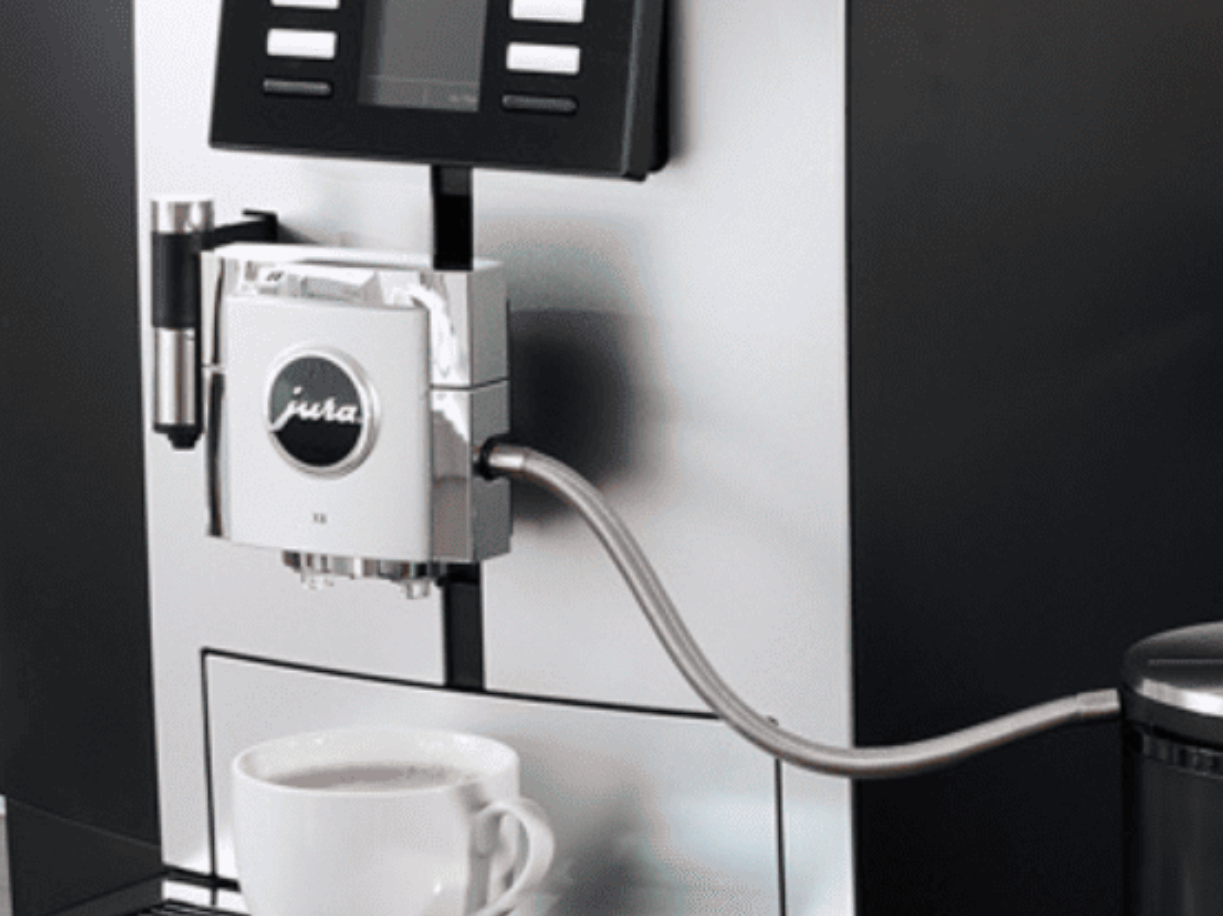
measured depth of the milk hose (meters): 1.85
the surface at (251,288) distance from viewpoint (meters): 1.89
sensor-to-surface at (1007,797) distance (meters): 1.97
range the milk hose located at (730,702) to the surface at (483,839) (meters): 0.10
the surface at (483,839) depth value (meters): 1.87
range the surface at (295,251) to the surface at (251,288) (meters): 0.02
range to the surface at (295,251) (meters): 1.89
